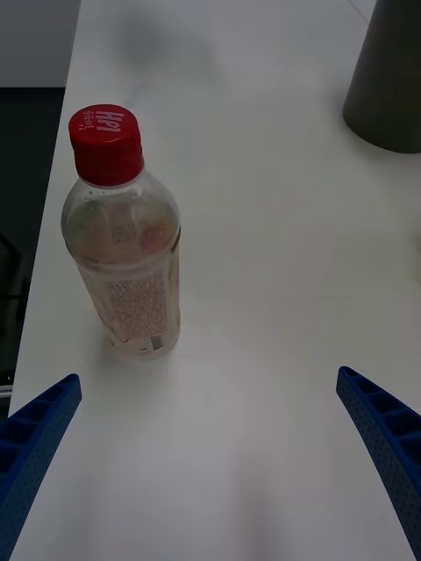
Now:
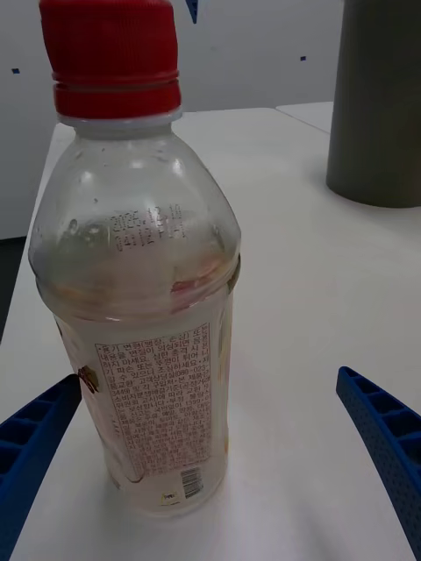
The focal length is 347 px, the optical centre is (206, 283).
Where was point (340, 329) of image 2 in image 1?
[290, 259]
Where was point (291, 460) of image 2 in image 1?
[220, 338]
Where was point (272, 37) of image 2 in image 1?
out of view
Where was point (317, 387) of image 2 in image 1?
[255, 297]
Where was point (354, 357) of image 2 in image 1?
[291, 282]
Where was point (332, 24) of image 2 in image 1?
out of view
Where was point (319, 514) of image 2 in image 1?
[226, 368]
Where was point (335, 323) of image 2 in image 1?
[289, 253]
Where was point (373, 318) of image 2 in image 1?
[319, 255]
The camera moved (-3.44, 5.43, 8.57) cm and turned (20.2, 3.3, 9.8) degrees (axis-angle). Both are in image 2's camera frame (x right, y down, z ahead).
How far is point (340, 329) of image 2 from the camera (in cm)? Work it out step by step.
Match in image 1: (290, 259)
Lens distortion: small
With the camera's turn undone = (290, 259) rotated by (-20.2, -3.3, -9.8) degrees = (277, 370)
Shift in x = 277 − 340 = -63 px
Pixels from centre = 277 − 206 = 71 px
Depth = (focal length × move right − pixels from centre × move ahead) ÷ shift = (347 × (-3.44) − 71 × 8.57) ÷ (-63) = (-1193.68 − 608.47) ÷ (-63) = -1802.15 ÷ (-63) = 28.6 cm
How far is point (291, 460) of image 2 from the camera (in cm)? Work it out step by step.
Match in image 1: (220, 338)
Lens distortion: small
With the camera's turn undone = (220, 338) rotated by (-20.2, -3.3, -9.8) degrees = (222, 474)
Shift in x = 222 − 291 = -69 px
Pixels from centre = 222 − 206 = 16 px
Depth = (focal length × move right − pixels from centre × move ahead) ÷ shift = (347 × (-3.44) − 16 × 8.57) ÷ (-69) = (-1193.68 − 137.12) ÷ (-69) = -1330.8 ÷ (-69) = 19.3 cm
